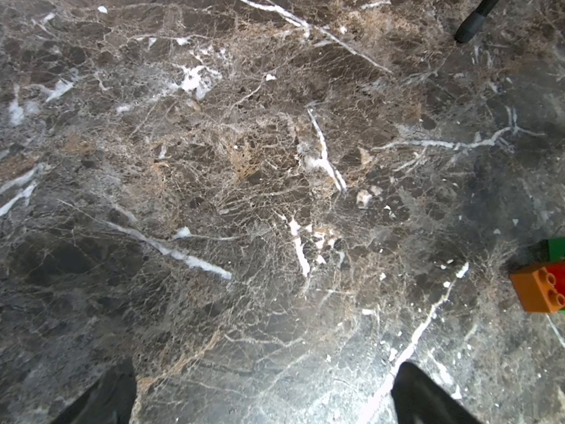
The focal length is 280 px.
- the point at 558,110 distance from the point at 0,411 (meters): 0.560
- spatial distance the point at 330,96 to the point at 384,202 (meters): 0.098
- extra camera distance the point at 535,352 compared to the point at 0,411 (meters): 0.124
